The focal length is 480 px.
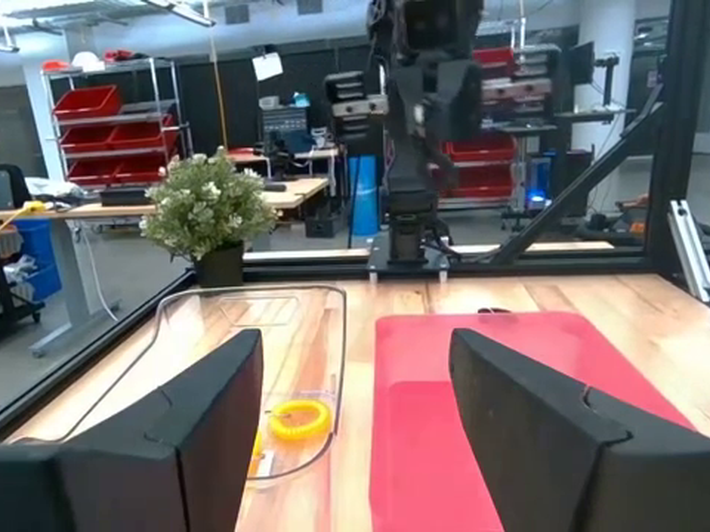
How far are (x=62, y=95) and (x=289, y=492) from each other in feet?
17.849

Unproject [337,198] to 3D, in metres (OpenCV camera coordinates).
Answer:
(-0.139, -0.527, 3.763)

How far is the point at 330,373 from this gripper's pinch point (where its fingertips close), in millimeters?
411

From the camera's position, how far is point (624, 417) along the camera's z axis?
0.223ft

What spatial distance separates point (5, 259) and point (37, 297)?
0.342 metres

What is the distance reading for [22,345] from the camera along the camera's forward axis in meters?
2.734

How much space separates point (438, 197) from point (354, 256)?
17.8 centimetres

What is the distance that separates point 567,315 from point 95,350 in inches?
20.75

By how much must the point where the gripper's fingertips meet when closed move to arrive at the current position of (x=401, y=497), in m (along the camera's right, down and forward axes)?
(0.032, 0.145, 0.232)

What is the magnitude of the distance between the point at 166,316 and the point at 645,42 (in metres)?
4.413

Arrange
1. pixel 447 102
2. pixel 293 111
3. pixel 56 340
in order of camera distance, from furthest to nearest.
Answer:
pixel 293 111 → pixel 56 340 → pixel 447 102

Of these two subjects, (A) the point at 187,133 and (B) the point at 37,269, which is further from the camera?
(A) the point at 187,133

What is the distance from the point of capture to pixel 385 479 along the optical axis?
1.158 feet

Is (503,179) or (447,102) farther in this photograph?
(503,179)

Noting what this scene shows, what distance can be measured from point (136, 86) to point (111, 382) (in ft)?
16.059

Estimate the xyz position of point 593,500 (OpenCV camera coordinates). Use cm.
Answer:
(3.0, 3.0, 6.3)

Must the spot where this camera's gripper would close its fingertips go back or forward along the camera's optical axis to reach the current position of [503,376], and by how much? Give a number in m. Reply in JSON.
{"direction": "back", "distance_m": 0.026}

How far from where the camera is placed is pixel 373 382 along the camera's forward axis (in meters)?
0.461

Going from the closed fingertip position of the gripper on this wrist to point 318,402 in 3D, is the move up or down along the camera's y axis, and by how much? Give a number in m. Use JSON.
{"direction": "down", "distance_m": 0.106}

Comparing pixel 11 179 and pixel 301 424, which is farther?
pixel 11 179

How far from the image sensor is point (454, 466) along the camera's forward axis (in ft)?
1.209

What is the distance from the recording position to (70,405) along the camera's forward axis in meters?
0.465

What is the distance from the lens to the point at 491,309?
65.1cm

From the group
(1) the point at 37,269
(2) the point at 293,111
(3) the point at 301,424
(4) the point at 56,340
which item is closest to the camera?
(3) the point at 301,424

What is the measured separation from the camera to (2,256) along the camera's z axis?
9.310 feet

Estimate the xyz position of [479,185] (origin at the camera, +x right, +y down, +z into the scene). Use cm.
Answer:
(114.5, -74.5, 453.4)

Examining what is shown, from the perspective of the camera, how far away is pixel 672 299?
0.658 m
